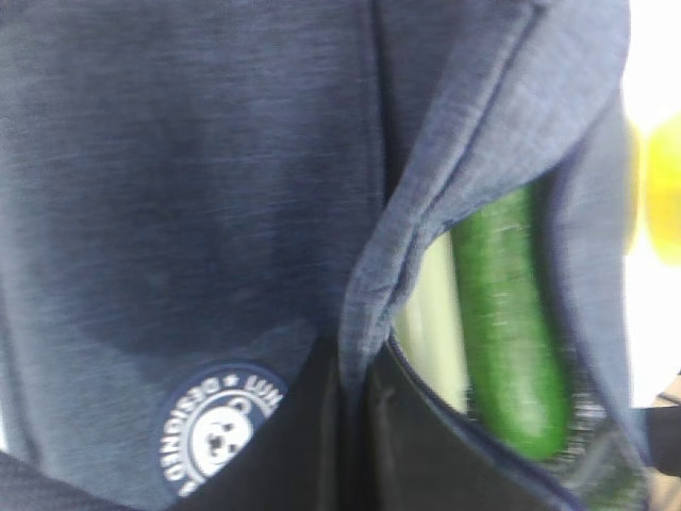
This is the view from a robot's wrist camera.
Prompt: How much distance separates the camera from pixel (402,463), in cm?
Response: 7.1 cm

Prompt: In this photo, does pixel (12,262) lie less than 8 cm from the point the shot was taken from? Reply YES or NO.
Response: NO

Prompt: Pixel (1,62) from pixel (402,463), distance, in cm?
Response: 12.5 cm

